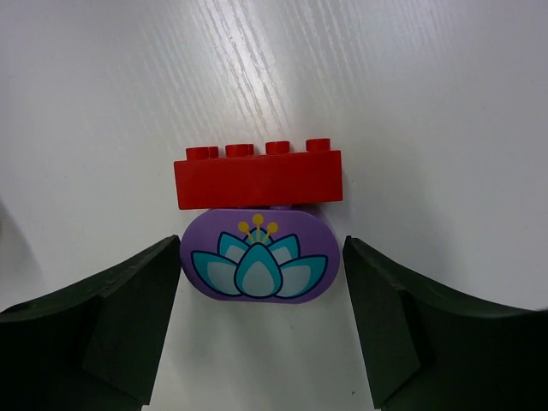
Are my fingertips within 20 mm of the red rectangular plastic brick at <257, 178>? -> no
